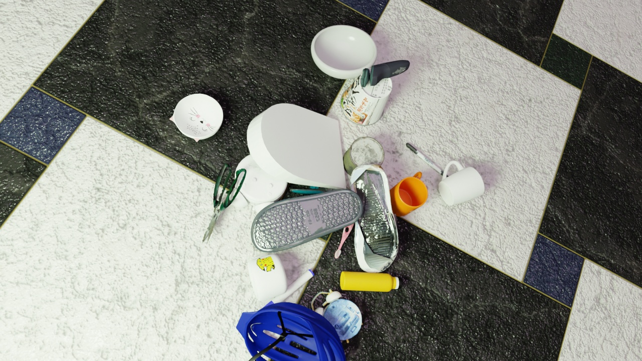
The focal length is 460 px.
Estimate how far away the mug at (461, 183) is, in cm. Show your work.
Edge pixels: (438, 184), (484, 185)
Actual size across the line of sight ~ 12.0 cm
Apparent size = sqrt((484 - 438)**2 + (185 - 184)**2) = 46 px
Distance from the camera = focal length * actual size / apparent size = 460 * 12.0 / 46 = 120.0 cm
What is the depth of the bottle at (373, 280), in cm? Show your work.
Edge pixels: (339, 280), (399, 283)
Actual size across the line of sight ~ 14.2 cm
Apparent size = sqrt((399 - 339)**2 + (283 - 280)**2) = 60 px
Distance from the camera = focal length * actual size / apparent size = 460 * 14.2 / 60 = 108.9 cm
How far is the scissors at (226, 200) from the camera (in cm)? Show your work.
Edge pixels: (230, 169), (204, 242)
Actual size across the line of sight ~ 17.9 cm
Apparent size = sqrt((230 - 204)**2 + (242 - 169)**2) = 77 px
Distance from the camera = focal length * actual size / apparent size = 460 * 17.9 / 77 = 106.9 cm
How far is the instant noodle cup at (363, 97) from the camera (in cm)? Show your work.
Edge pixels: (340, 99), (388, 99)
Actual size across the line of sight ~ 12.3 cm
Apparent size = 388 - 340 = 48 px
Distance from the camera = focal length * actual size / apparent size = 460 * 12.3 / 48 = 117.9 cm
